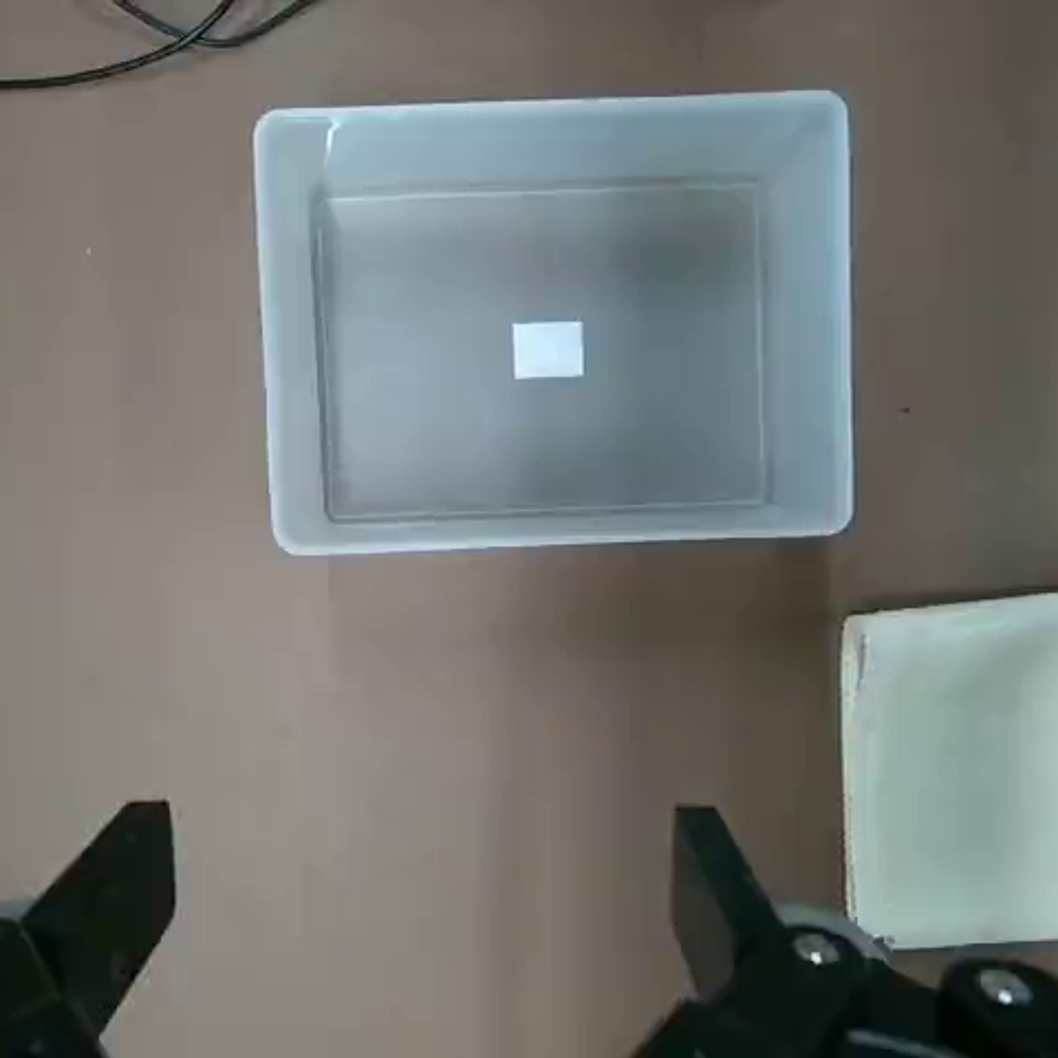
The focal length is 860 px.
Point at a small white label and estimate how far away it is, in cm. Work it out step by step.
Position in the image: (545, 347)
Endpoints: (514, 350), (583, 350)
Apparent span = 583 − 514 = 69 px
Physical span ≈ 4.5 cm
Depth = focal length × physical span ÷ apparent span = 860 × 4.5 ÷ 69 = 56.1 cm
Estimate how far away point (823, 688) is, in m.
0.579
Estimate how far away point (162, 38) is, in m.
0.547
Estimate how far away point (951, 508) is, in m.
0.571
